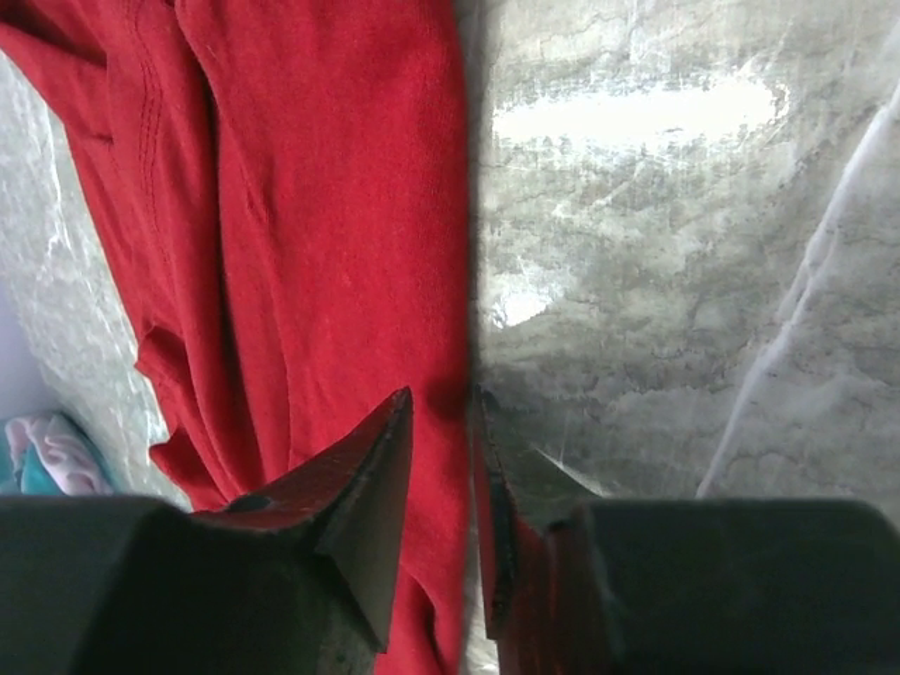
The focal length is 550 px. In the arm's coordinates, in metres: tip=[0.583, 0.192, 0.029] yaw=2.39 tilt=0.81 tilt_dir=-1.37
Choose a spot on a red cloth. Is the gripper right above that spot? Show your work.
Red cloth: at (270, 148)
Going straight down, the gripper lands at: (446, 400)
Gap right in the image ≈ -0.061 m
Gap up in the image ≈ 0.062 m
Image right, in the arm's axes = (cos(yaw), sin(yaw)) = (cos(2.39), sin(2.39)) = (-0.731, 0.683)
Image up, in the arm's axes = (-sin(yaw), cos(yaw)) = (-0.683, -0.731)
Move = gap right * image right + gap up * image up = -0.061 * (-0.731, 0.683) + 0.062 * (-0.683, -0.731) = (0.002, -0.087) m
Target = tip + move = (0.583, 0.192) + (0.002, -0.087) = (0.585, 0.105) m
Length of the move = sqrt(0.002^2 + (-0.087)^2) = 0.087 m
Lined up (within 0.02 m)? 0.087 >= 0.02, so no
